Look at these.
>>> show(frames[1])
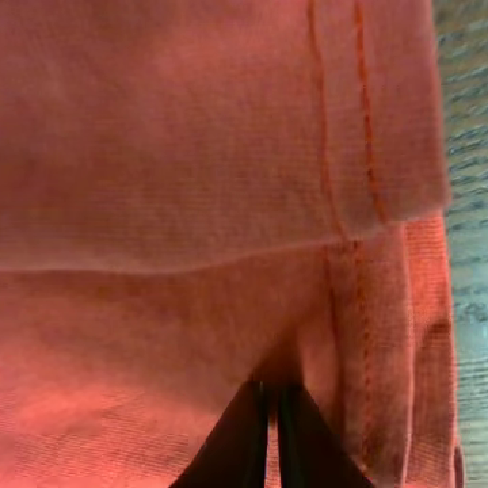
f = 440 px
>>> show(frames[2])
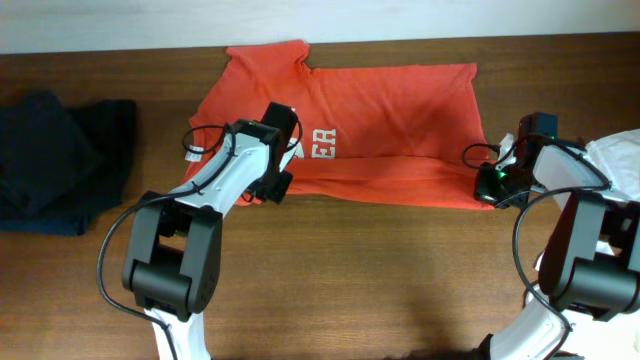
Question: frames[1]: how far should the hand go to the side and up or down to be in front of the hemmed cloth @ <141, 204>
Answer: 2.4 centimetres left / 4.4 centimetres up

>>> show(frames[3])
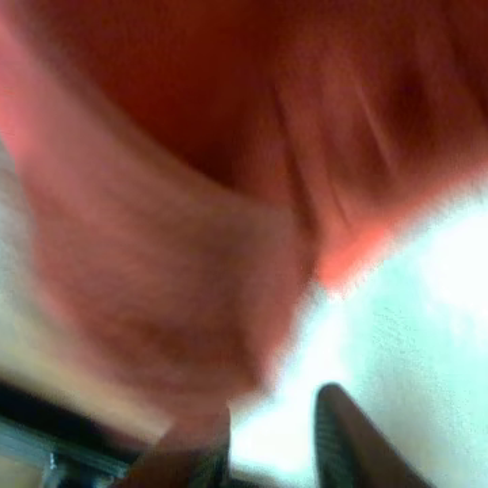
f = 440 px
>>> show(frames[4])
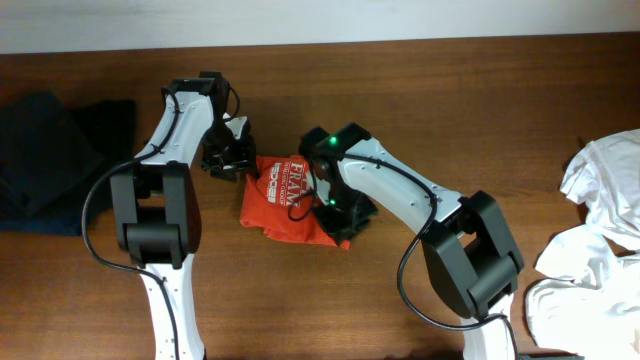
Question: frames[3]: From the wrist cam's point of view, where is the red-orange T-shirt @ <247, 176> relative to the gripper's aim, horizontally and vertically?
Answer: 0.7 centimetres left / 3.4 centimetres up

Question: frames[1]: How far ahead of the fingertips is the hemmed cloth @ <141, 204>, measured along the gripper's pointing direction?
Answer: About 0.5 centimetres

